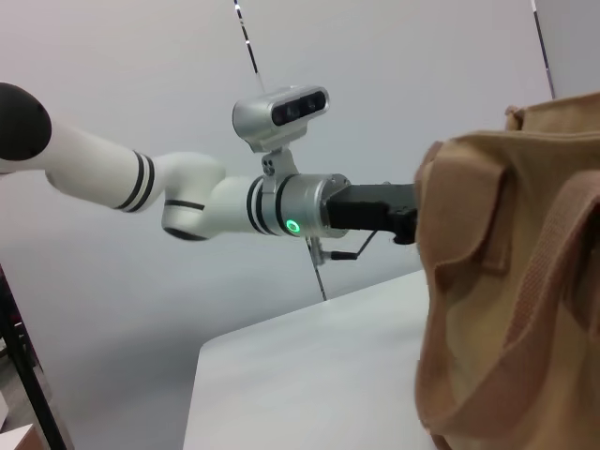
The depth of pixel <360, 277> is 84 cm.
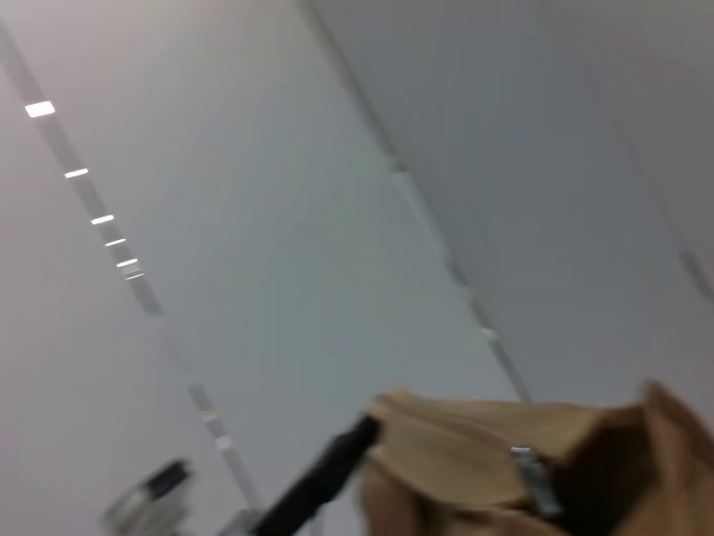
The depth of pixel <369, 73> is 99 cm.
